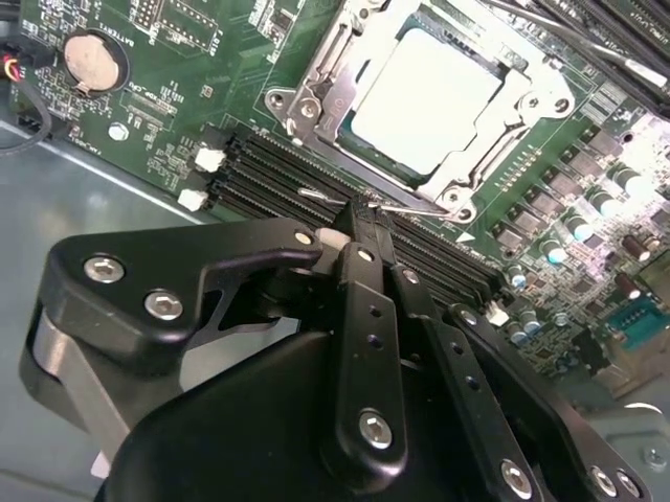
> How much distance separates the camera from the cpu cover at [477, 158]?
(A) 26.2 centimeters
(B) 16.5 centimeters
B
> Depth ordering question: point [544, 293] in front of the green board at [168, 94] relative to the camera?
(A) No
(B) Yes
A
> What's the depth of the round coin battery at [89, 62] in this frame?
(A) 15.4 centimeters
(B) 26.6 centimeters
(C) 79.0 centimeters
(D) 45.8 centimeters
A
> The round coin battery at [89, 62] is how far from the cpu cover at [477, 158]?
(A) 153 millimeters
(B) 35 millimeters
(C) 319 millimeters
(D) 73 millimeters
A
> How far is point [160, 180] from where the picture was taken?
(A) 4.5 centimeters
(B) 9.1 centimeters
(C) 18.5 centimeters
C
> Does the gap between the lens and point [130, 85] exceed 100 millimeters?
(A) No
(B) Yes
B
